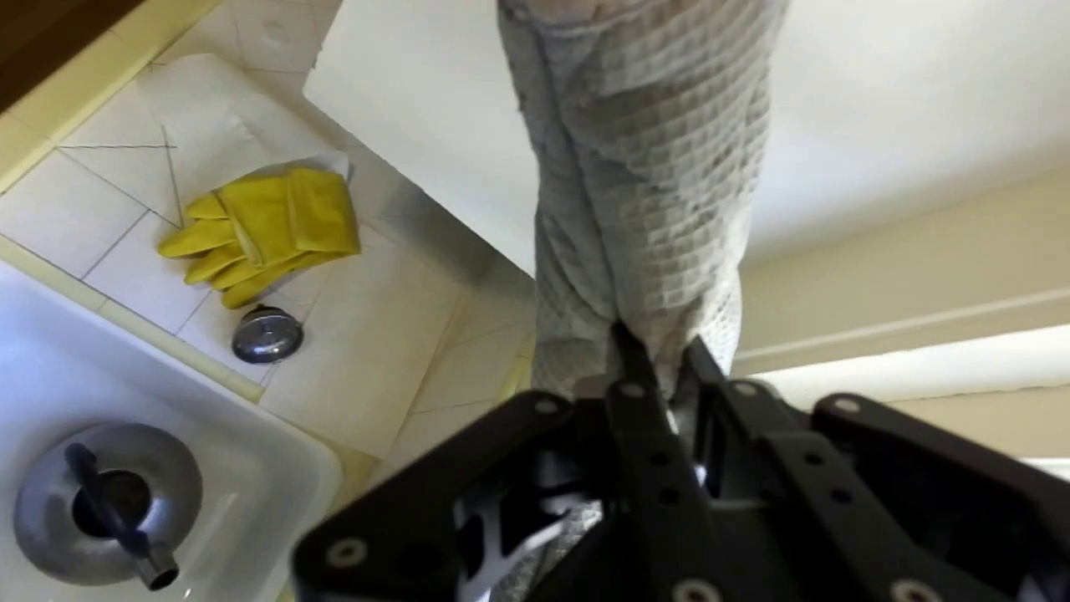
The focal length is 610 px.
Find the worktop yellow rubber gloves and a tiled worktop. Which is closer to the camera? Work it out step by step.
Worktop yellow rubber gloves: at (289, 221), depth ≈ 77.4 cm
Tiled worktop: at (58, 201), depth ≈ 67.0 cm
Comparison: 67.0 < 77.4
Closer to the camera: tiled worktop
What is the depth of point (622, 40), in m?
0.119
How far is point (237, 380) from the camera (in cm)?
74.0
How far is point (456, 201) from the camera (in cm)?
54.2
